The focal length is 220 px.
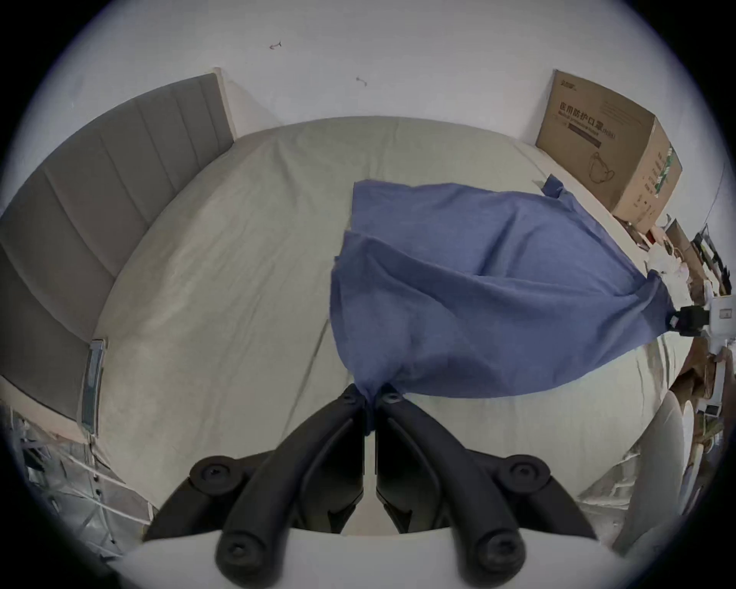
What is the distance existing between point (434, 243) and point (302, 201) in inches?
8.67

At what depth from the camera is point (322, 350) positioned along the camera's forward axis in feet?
0.635

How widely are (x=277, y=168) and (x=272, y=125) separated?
22.90 inches

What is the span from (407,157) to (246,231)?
0.375 m

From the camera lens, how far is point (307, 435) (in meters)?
0.064

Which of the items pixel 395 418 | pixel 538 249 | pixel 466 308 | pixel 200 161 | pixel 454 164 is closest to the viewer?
pixel 395 418

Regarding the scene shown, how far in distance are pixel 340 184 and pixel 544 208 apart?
0.402 meters

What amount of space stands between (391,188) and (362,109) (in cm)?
70.8

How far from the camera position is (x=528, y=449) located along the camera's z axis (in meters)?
0.132

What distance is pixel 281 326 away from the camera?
207mm

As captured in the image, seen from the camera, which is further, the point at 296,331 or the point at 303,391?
the point at 296,331

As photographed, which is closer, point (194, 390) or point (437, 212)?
point (194, 390)

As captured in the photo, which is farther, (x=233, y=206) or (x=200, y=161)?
(x=200, y=161)

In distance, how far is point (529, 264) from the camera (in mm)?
242

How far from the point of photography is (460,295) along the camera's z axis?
0.197 meters

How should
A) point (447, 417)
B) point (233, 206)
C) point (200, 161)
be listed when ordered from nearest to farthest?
point (447, 417)
point (233, 206)
point (200, 161)

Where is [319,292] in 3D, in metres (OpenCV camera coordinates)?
(-0.052, -0.004, 0.229)

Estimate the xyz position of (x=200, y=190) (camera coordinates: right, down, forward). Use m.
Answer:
(-0.431, -0.270, 0.408)

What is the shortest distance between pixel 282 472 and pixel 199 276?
0.992ft

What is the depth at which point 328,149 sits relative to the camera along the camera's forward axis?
466 mm

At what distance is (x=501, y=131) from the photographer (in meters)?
0.734

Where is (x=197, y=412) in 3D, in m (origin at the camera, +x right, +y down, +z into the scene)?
(-0.168, 0.115, 0.151)

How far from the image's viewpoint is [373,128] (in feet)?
1.917
